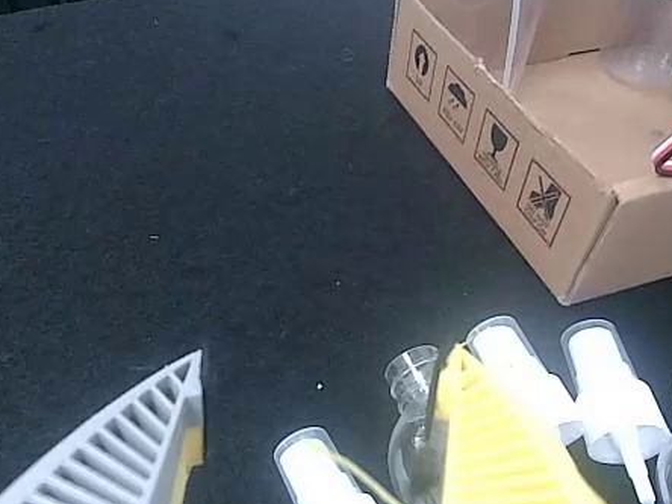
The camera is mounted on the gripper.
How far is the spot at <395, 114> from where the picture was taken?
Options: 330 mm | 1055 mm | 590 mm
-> 330 mm
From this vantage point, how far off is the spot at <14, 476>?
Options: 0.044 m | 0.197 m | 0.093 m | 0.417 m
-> 0.197 m
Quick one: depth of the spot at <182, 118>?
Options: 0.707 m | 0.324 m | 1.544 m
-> 0.324 m
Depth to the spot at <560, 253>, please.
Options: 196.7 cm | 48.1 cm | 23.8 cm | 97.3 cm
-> 23.8 cm
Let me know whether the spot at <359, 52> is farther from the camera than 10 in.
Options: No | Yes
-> Yes
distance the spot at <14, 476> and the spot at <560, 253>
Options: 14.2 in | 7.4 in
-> 7.4 in
